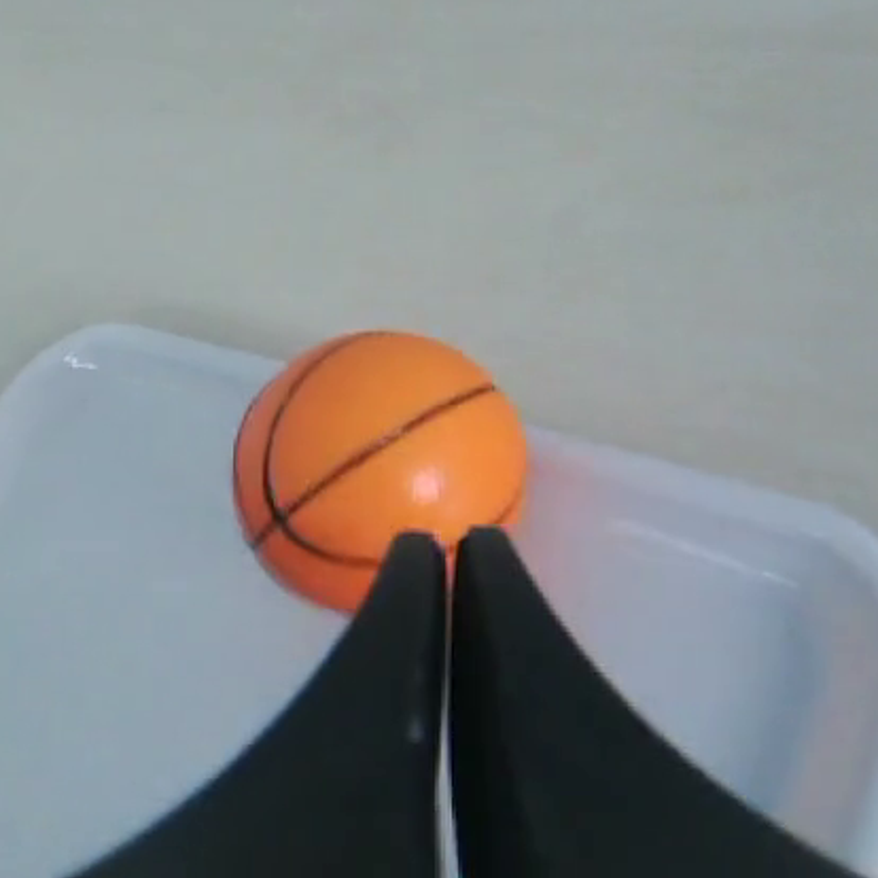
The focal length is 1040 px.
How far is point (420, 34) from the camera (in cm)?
36.7
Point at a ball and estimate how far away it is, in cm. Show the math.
Location: (384, 435)
Edges: (243, 526), (500, 390)
Span in pixels = sqrt((500 - 243)**2 + (526 - 390)**2) = 291 px
Actual span ~ 5.5 cm
Depth = focal length * actual span / span in pixels = 1040 * 5.5 / 291 = 19.7 cm
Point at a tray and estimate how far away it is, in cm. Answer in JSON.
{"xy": [68, 637], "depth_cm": 26.3}
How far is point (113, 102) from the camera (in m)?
0.426
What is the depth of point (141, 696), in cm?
24.4
